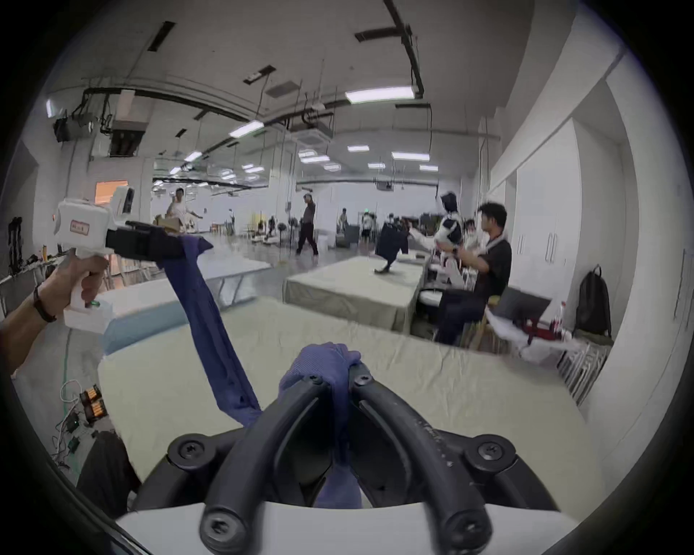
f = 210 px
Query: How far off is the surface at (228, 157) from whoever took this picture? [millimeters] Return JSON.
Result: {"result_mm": 7261}
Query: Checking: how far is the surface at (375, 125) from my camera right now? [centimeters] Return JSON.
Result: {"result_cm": 545.4}
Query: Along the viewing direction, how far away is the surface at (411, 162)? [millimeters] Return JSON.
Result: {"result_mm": 6512}
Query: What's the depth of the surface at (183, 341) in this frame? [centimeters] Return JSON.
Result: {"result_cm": 72.1}
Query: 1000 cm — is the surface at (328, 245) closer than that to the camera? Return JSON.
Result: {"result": true}
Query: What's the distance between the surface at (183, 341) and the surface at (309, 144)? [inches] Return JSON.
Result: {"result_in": 225.4}
